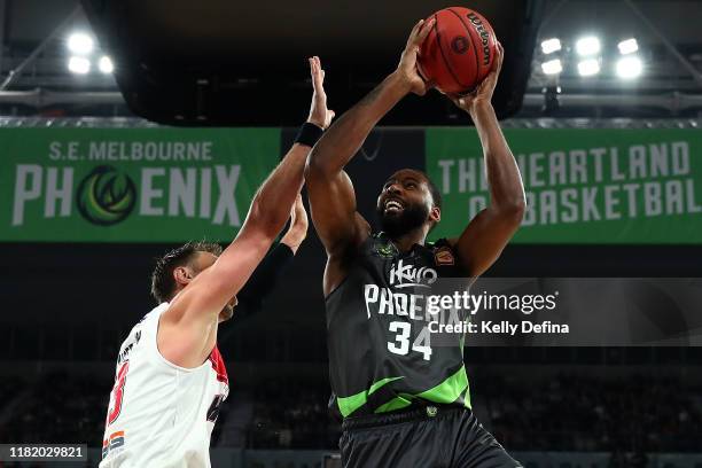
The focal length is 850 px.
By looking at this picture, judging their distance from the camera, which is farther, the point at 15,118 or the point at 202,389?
the point at 15,118

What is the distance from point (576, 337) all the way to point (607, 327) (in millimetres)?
1261

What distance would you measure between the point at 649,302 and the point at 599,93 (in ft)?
11.2

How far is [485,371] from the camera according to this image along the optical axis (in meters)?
17.0

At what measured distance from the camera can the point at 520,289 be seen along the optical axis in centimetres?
1315

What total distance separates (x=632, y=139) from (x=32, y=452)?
31.8 feet

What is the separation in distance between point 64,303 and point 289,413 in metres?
4.59

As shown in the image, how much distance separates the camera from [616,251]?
1287cm

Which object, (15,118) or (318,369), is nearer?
(15,118)

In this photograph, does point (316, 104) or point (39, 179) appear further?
point (39, 179)

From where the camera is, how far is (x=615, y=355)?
17078mm

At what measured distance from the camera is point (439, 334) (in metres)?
3.47

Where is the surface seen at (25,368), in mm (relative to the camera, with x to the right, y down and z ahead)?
(-6519, 2702, 17031)

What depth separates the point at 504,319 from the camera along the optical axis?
11.7m

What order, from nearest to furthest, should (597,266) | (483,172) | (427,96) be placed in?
(427,96), (483,172), (597,266)

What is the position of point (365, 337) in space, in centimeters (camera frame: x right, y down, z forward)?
(6, 41, 339)

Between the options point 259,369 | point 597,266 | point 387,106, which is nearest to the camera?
point 387,106

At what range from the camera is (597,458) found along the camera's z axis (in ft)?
41.5

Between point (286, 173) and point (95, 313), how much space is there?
13.0 m

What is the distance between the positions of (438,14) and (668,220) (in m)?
7.72

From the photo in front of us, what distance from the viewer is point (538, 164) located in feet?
34.8

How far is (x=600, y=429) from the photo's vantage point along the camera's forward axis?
50.2 feet

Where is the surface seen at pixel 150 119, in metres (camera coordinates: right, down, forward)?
(-1.65, -0.94, 6.99)
